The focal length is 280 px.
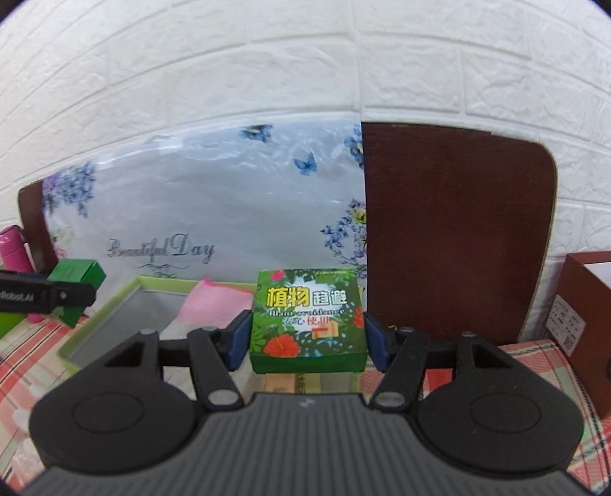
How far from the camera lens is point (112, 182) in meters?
0.278

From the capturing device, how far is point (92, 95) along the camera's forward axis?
261 mm

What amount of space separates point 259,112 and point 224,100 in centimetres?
4.1

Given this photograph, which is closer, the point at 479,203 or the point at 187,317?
the point at 479,203

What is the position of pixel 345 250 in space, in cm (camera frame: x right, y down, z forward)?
(3.7, 0.4, 26.6)

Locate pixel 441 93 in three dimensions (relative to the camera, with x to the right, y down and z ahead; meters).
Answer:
(0.128, -0.145, 0.217)

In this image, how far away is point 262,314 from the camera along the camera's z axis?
0.136 meters

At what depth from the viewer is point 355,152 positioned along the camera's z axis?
0.757 ft

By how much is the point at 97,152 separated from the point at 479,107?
1.496ft

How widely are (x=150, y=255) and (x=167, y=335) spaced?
11.0 centimetres

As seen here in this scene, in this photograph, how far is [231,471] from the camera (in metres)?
0.035

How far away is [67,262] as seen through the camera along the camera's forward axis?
187mm

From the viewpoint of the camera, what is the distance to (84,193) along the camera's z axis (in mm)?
290

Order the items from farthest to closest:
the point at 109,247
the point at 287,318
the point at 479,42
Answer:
the point at 109,247 → the point at 479,42 → the point at 287,318

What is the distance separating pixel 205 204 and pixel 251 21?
19.7 centimetres

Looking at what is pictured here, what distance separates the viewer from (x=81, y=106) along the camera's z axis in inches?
10.55

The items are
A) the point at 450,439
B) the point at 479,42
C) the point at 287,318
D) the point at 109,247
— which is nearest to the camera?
the point at 450,439

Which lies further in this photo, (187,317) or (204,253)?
(204,253)

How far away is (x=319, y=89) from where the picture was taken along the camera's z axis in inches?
9.29

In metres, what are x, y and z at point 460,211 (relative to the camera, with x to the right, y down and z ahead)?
(0.144, -0.032, 0.235)

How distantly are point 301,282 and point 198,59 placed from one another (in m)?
0.257

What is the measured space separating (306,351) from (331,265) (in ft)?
0.520

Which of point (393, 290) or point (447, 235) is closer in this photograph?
point (447, 235)
